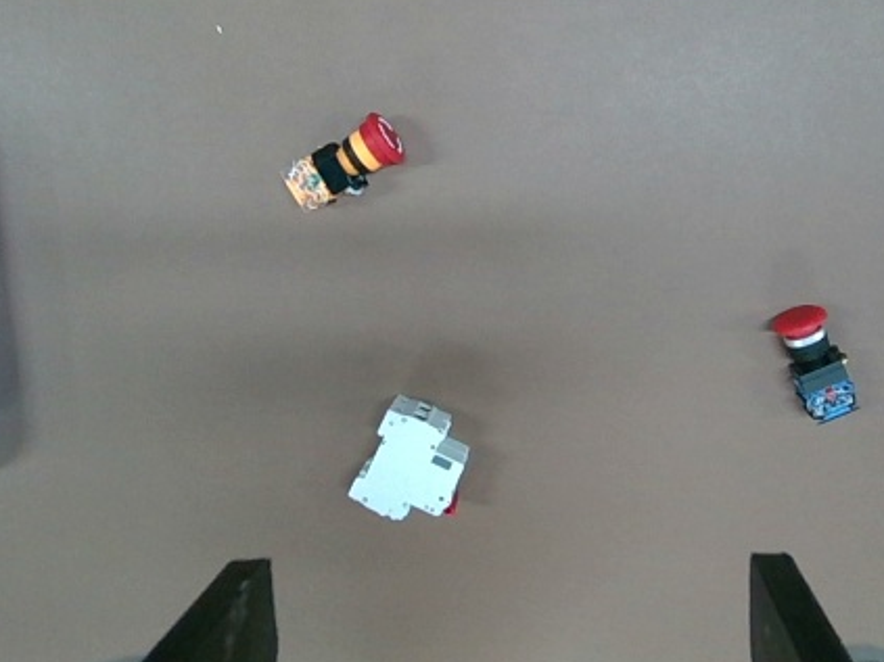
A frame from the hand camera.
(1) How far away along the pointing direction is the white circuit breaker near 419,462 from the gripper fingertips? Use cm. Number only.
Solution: 39.2
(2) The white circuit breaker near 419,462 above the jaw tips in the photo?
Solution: yes
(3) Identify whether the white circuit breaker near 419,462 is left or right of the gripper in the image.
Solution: left
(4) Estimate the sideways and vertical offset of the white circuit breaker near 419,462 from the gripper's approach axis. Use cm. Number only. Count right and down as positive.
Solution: (-8.8, 11.6)
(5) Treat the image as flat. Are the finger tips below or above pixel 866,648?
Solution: above
